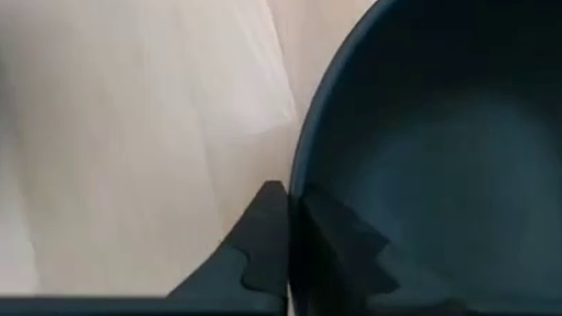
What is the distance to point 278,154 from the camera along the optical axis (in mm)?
218

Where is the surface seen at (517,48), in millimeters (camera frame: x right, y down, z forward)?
(70, -33, 139)

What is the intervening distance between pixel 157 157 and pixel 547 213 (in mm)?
159

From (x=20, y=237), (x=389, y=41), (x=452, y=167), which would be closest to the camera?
(x=389, y=41)

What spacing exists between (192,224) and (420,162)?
0.114 metres

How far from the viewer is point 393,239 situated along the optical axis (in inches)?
5.72

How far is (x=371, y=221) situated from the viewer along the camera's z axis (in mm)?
143

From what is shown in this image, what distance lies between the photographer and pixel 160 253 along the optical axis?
0.213 meters

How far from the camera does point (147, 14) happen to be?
21.8 centimetres

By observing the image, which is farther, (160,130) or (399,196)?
(160,130)

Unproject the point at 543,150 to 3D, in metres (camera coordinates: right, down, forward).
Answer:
(0.083, -0.003, 0.151)

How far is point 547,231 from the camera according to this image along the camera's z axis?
151 millimetres

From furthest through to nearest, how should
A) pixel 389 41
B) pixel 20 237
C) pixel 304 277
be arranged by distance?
pixel 20 237
pixel 389 41
pixel 304 277

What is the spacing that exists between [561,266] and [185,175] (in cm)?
15.1

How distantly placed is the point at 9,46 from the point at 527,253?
0.241 meters

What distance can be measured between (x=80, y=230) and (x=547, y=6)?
0.672ft

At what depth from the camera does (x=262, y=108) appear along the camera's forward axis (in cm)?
21.8

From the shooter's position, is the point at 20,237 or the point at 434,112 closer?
the point at 434,112

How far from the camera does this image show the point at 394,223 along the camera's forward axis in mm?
145

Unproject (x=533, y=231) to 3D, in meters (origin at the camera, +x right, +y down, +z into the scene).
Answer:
(0.079, 0.023, 0.151)

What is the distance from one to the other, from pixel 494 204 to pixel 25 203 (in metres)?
0.202

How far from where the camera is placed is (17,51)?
8.44 inches

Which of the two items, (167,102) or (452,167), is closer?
(452,167)
